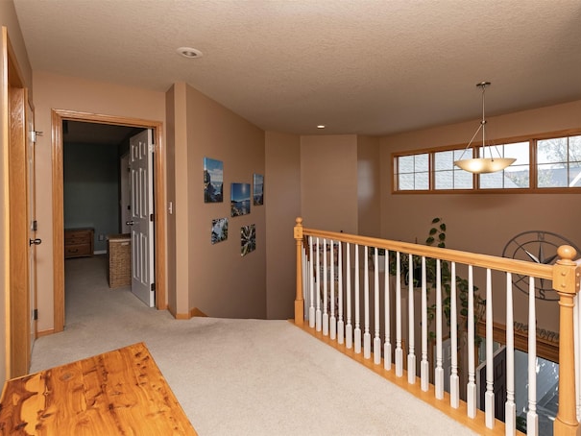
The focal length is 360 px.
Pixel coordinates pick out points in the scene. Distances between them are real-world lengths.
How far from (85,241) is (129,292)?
327 cm

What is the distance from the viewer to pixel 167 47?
8.89ft

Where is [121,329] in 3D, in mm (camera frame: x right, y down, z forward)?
(-1560, 1032, 3320)

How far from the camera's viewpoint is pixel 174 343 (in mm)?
2984

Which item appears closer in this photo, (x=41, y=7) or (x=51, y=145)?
(x=41, y=7)

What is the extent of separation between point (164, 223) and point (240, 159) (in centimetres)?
152

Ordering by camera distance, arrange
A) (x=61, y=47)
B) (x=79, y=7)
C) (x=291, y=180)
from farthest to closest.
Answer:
(x=291, y=180) > (x=61, y=47) > (x=79, y=7)

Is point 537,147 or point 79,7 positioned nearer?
point 79,7

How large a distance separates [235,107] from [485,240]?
3939 mm

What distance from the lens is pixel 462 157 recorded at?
5518 mm

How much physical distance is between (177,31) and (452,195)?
15.2 ft

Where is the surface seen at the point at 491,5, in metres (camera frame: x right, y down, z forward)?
(1.20, -1.28, 2.14)

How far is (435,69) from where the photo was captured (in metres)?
3.15

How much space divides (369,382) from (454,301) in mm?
773

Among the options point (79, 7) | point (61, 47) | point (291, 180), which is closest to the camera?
point (79, 7)

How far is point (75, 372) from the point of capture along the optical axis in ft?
4.81

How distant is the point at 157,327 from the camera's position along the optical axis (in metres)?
3.38

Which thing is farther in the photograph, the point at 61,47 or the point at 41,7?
the point at 61,47

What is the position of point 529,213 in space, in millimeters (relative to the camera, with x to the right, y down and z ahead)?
(3157, -58, 4697)

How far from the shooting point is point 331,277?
2929mm

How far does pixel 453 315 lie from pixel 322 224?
14.4 feet

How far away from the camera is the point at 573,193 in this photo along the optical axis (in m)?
4.31

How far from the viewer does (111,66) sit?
3081 mm
